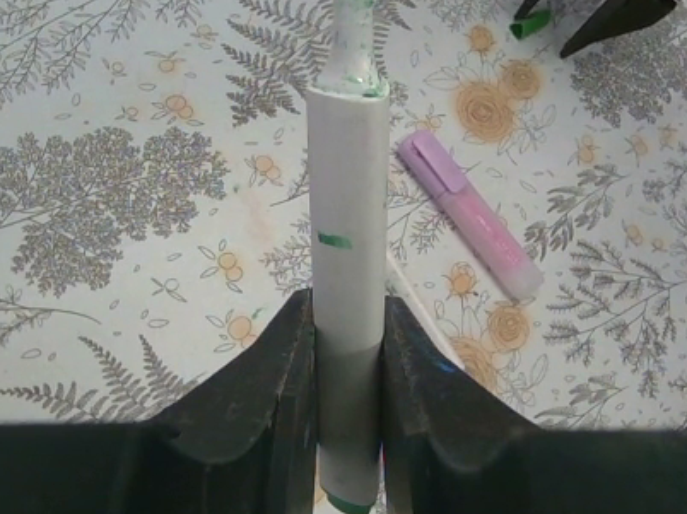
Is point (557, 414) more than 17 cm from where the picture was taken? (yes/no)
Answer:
yes
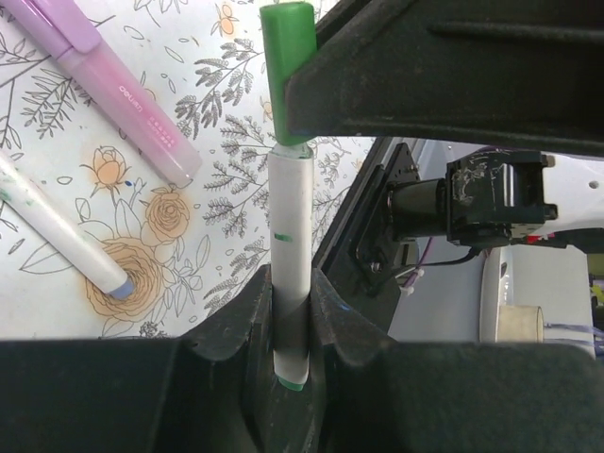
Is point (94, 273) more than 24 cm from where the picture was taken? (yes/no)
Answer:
no
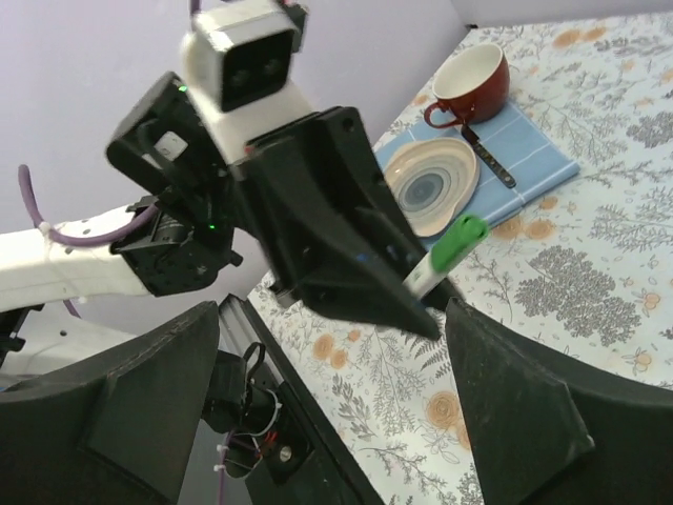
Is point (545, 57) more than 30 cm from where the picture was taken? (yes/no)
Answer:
yes
